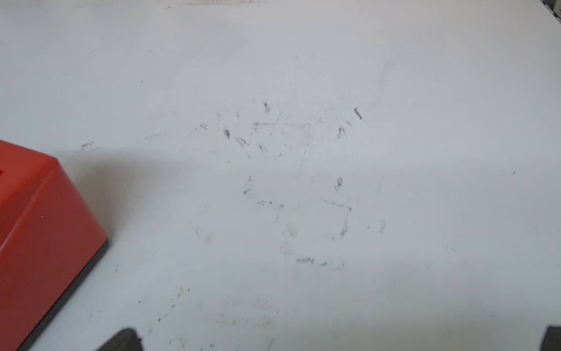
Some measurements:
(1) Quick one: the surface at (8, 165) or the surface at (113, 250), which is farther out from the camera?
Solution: the surface at (113, 250)
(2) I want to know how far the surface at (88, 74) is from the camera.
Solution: around 35.9 centimeters
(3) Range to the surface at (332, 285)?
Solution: around 21.6 centimeters
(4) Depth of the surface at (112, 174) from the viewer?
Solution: around 28.2 centimeters
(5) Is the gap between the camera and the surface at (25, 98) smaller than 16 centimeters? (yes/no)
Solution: no
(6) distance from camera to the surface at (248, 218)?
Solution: around 24.9 centimeters
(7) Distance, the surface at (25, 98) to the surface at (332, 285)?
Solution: around 28.3 centimeters
